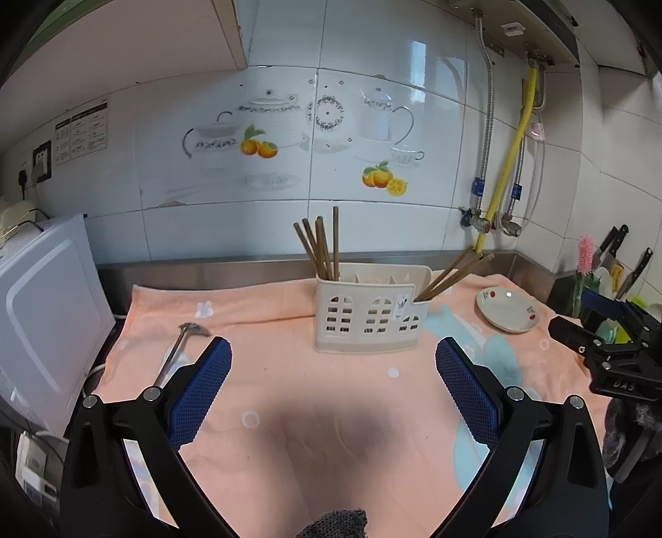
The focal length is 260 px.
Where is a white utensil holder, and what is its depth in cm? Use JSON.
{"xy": [368, 311], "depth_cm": 38.7}
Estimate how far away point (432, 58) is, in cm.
36.8
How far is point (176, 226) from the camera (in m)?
0.414
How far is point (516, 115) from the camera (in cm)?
45.8
